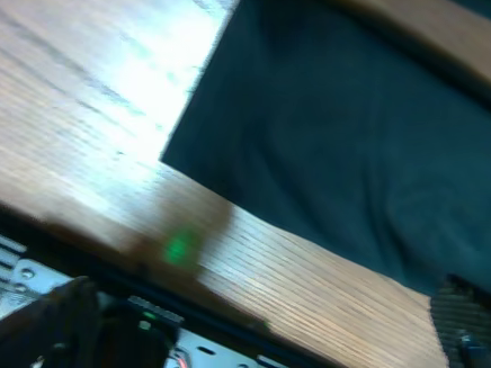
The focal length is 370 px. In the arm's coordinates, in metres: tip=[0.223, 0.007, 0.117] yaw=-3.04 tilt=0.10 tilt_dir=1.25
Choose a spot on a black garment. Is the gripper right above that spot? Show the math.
Black garment: at (342, 137)
Spot straight below the gripper: (275, 105)
Offset right in the picture ≈ 0.040 m
Offset up in the picture ≈ -0.019 m
Picture right, in the arm's axes = (cos(yaw), sin(yaw)) = (cos(-3.04), sin(-3.04)) = (-0.995, -0.101)
Picture up, in the arm's axes = (-sin(yaw), cos(yaw)) = (0.101, -0.995)
Move = offset right × picture right + offset up × picture up = 0.040 × (-0.995, -0.101) + (-0.019) × (0.101, -0.995) = (-0.042, 0.015) m
Target = tip + move = (0.223, 0.007) + (-0.042, 0.015) = (0.181, 0.022) m
Length of the move = √((-0.042)² + 0.015²) = 0.045 m
Lined up (within 0.02 m)? 0.045 ≥ 0.02, so no
